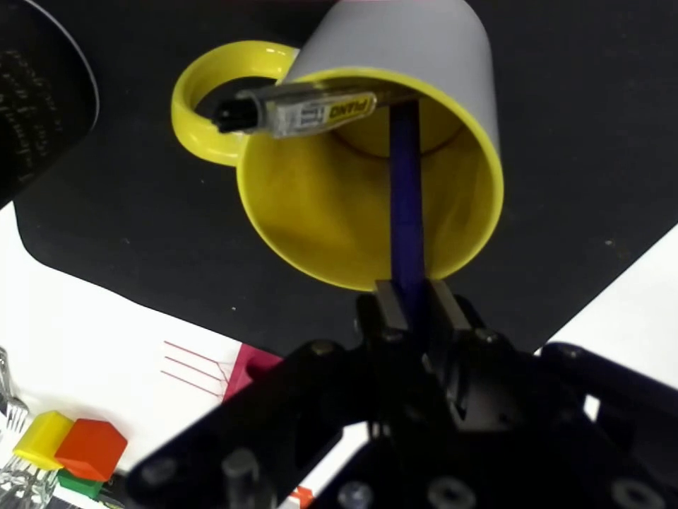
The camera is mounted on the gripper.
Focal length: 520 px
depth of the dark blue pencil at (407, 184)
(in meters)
0.169 m
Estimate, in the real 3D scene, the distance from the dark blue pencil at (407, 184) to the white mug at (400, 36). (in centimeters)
4.5 cm
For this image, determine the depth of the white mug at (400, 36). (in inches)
5.9 in
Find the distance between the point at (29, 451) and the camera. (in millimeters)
576 mm
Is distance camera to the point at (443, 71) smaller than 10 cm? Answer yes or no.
no
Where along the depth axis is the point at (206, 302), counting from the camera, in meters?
0.377 m
